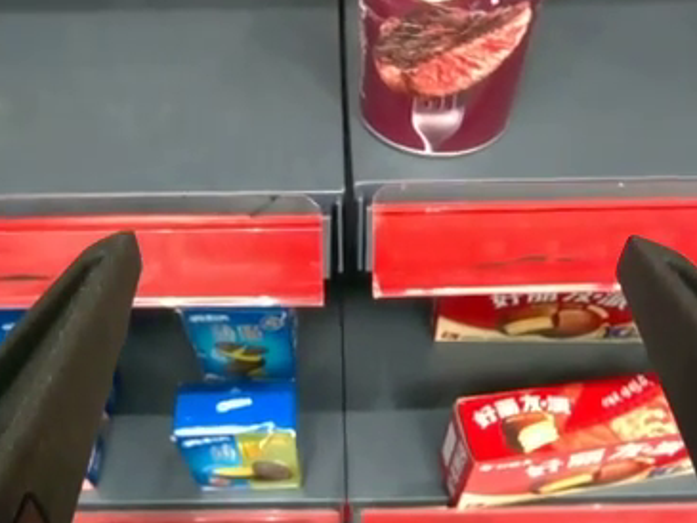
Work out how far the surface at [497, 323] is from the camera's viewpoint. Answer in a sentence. The camera is separated from the surface at [497, 323] by 65.5 centimeters.
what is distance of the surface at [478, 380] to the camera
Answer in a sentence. Looking through the camera, the surface at [478, 380] is about 64.3 centimeters away.
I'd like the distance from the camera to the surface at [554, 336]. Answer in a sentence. As far as I can tell, the surface at [554, 336] is 66.7 centimeters from the camera.
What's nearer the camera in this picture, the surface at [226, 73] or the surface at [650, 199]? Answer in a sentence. Out of the surface at [226, 73] and the surface at [650, 199], closest to the camera is the surface at [650, 199].
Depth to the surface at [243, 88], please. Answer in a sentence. The camera's distance to the surface at [243, 88] comes out to 28.8 centimeters.
